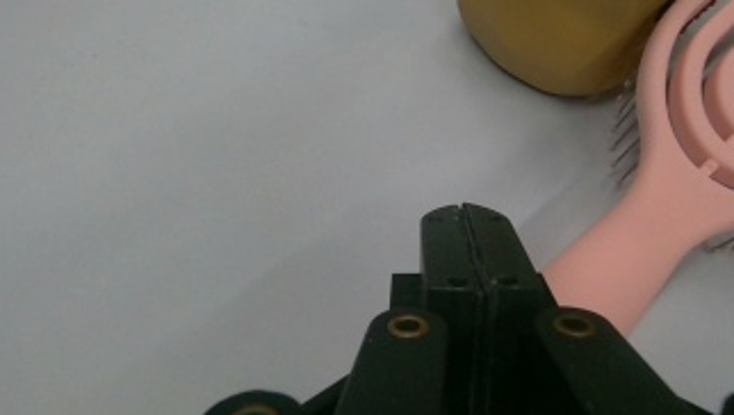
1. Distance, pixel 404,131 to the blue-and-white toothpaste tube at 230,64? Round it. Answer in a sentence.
I can't spot any blue-and-white toothpaste tube.
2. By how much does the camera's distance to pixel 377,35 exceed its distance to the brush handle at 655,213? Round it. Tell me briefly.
Approximately 7 cm.
